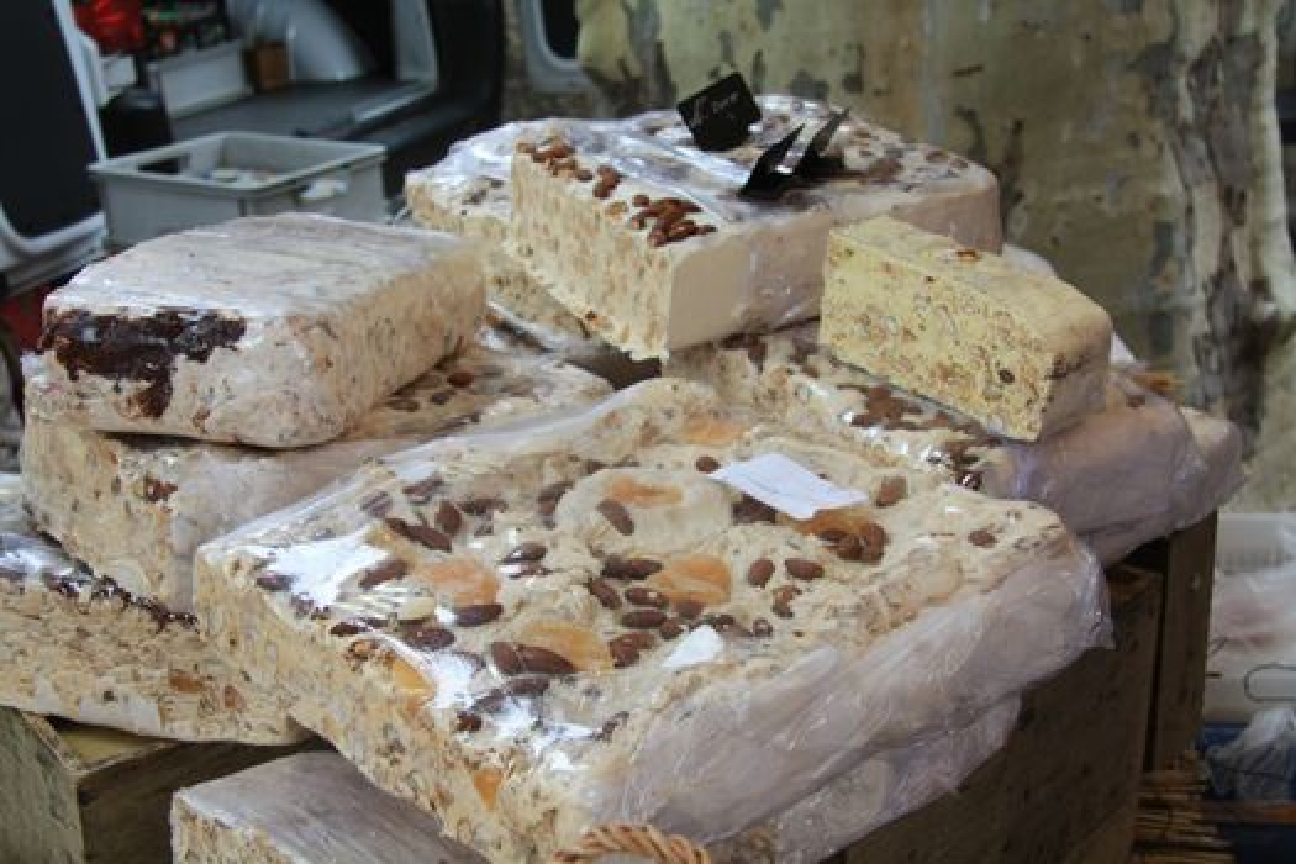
The wooden crate seen at <1181, 638> lies at a distance from the spot at <1010, 455> of about 0.3 metres.
The real-world distance between the spot at <559, 672> and the spot at <514, 314> is approximately 0.6 metres.
For the wooden crate seen at <1181, 638> versus the spot at <680, 549>, the deeper object is the wooden crate seen at <1181, 638>.
The spot at <514, 314> appears at a camera distance of 1.9 metres.
In this image, the spot at <1010, 455> is behind the spot at <559, 672> by roughly 0.3 metres.
